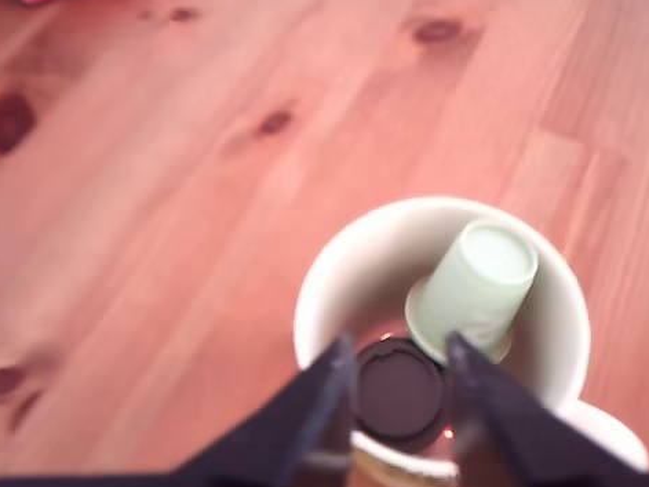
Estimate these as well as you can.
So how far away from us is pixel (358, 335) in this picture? Estimated at 21.3 cm.
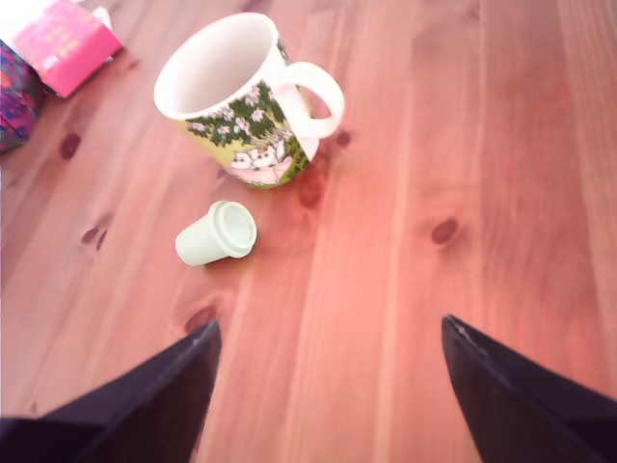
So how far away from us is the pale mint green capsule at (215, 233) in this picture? Estimated at 25.6 cm.
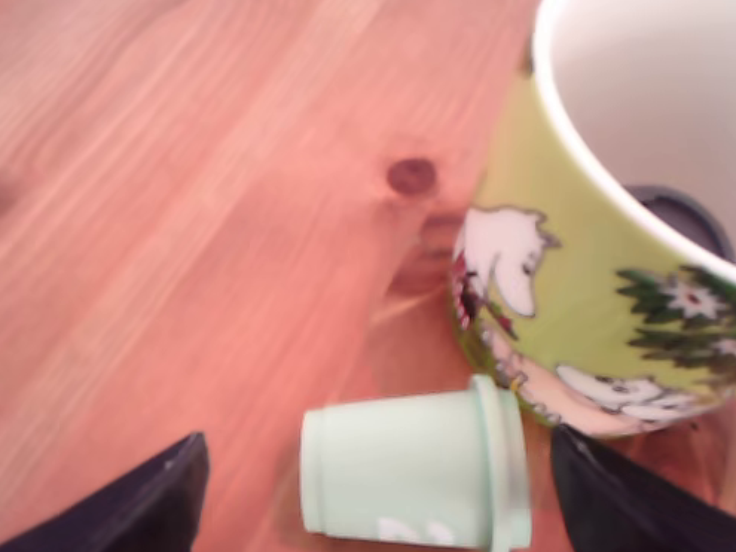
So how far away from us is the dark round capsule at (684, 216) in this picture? Estimated at 13.4 cm.
